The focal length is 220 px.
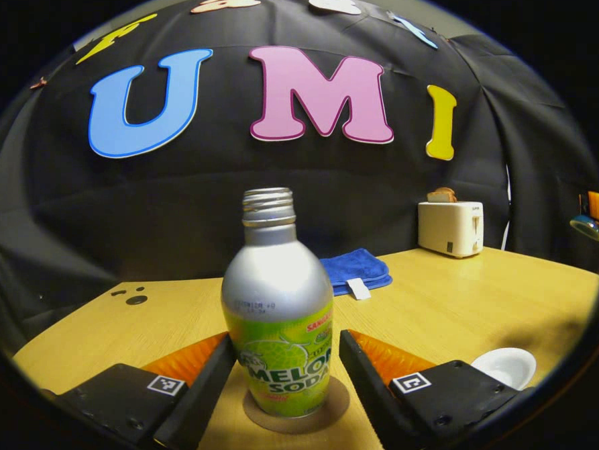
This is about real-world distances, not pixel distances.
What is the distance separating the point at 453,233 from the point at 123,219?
0.754 meters

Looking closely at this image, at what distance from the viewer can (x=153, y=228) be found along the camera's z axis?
38.5 cm

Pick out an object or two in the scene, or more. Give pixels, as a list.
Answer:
- silver water bottle [278, 306]
- white teacup [505, 366]
- round brown coaster [327, 415]

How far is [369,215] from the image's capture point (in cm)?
47.6

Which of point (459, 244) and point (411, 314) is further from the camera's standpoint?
point (459, 244)

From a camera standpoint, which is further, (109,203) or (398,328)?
(109,203)

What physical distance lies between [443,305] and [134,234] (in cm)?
59.4

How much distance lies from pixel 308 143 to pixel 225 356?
1.385 feet

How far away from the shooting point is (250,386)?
0.331 feet

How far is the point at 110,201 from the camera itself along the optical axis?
34.8 cm

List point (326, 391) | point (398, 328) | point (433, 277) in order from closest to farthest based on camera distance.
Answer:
point (326, 391), point (398, 328), point (433, 277)

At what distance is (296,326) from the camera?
86 mm

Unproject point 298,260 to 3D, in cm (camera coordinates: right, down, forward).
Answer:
(0.0, 1.9, 9.9)

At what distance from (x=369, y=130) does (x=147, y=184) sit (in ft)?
1.643

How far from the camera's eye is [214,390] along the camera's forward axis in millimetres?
72

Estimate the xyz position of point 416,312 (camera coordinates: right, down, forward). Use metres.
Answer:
(0.150, 0.122, 0.220)

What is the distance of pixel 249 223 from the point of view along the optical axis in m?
0.098

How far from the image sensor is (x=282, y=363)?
0.087m
